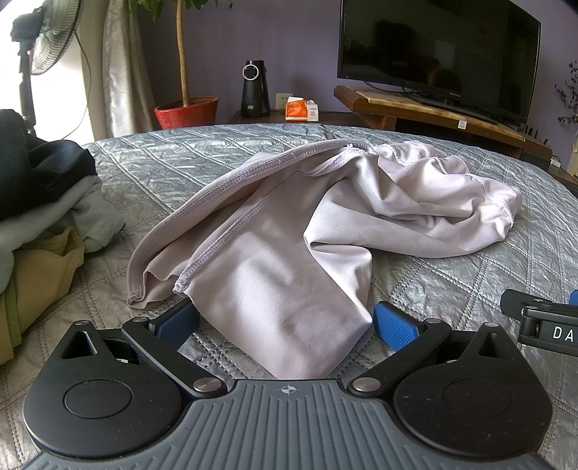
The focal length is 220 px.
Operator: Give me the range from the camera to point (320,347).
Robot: ~0.107 m
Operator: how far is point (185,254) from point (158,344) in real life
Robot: ~0.082 m
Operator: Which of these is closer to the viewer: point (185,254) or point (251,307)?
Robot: point (251,307)
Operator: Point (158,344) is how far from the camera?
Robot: ~0.067 m
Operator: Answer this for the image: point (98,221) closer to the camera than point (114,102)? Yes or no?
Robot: yes
